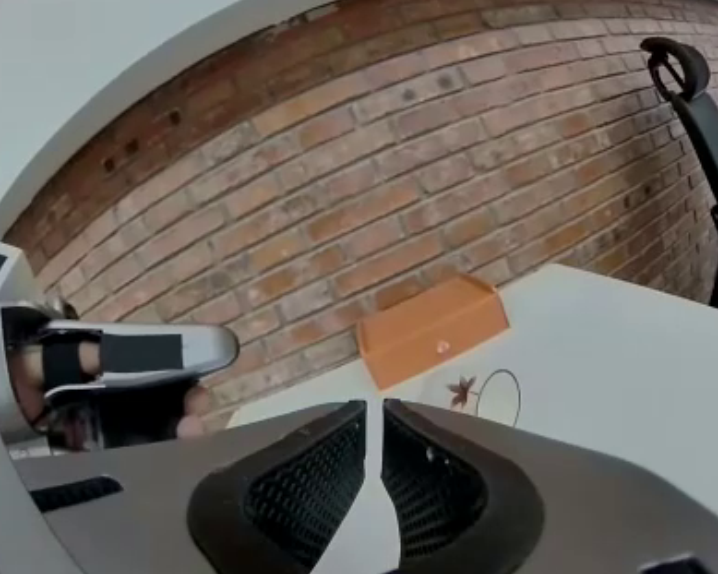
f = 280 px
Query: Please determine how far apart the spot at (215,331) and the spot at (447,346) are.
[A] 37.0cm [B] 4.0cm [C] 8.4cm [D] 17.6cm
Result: A
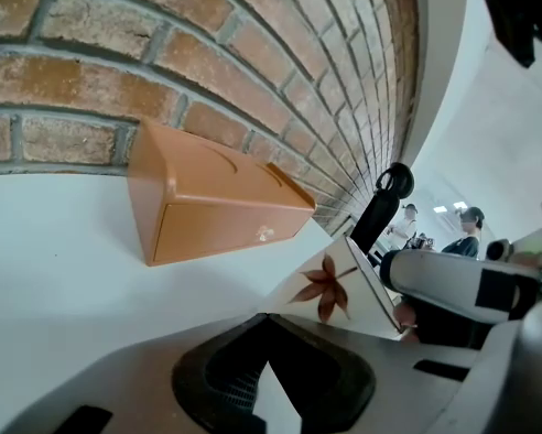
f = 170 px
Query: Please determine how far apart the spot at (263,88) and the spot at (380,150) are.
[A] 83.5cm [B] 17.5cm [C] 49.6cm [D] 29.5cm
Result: A
